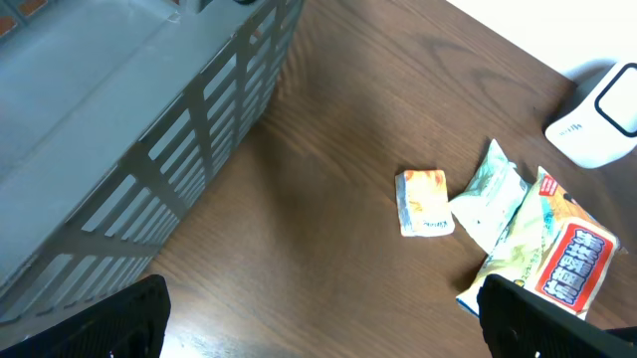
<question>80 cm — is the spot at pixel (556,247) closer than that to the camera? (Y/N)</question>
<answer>Y</answer>
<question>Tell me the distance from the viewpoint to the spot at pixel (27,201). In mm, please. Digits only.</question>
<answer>82</answer>
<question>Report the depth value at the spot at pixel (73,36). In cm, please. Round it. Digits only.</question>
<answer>34</answer>
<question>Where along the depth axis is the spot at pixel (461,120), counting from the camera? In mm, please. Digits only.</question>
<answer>442</answer>
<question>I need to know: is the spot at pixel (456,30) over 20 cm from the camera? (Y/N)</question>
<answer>Y</answer>
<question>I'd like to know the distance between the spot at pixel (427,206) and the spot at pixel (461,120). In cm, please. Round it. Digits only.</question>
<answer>15</answer>
